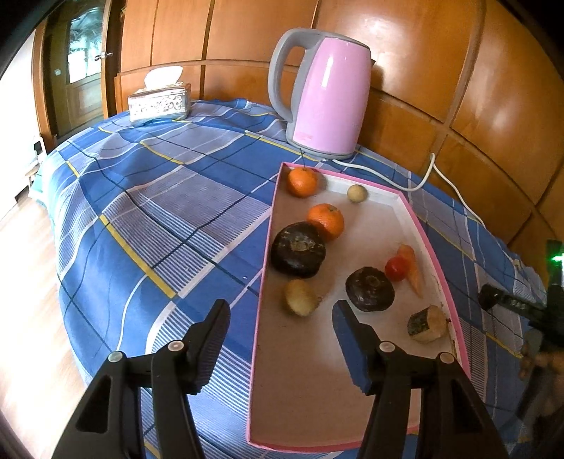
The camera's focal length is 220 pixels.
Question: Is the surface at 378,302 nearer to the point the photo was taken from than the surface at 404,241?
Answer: yes

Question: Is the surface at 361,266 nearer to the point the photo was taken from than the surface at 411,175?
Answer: yes

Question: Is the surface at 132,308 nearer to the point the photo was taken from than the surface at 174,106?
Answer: yes

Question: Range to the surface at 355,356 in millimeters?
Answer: 76 mm

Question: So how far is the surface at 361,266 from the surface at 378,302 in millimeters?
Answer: 57 mm

